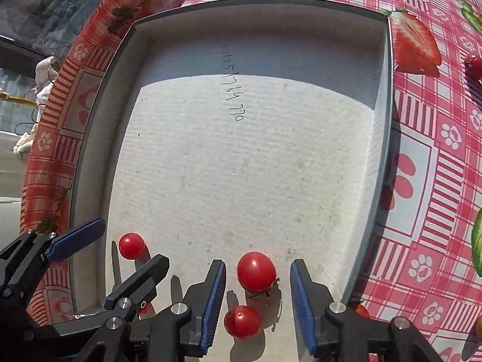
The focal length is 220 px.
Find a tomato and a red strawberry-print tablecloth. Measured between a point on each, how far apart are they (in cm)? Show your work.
Tomato: at (256, 271), depth ≈ 11.5 cm
Red strawberry-print tablecloth: at (443, 166), depth ≈ 10.6 cm
Offset in the image plane ≈ 13.8 cm
Depth offset = 11.5 − 10.6 = 0.9 cm
Distance = √(offset in the image plane² + depth offset²) = √(13.8² + 0.9²) = 13.8 cm
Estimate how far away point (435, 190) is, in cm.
10.9
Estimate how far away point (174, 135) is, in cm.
14.6
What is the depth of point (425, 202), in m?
0.111
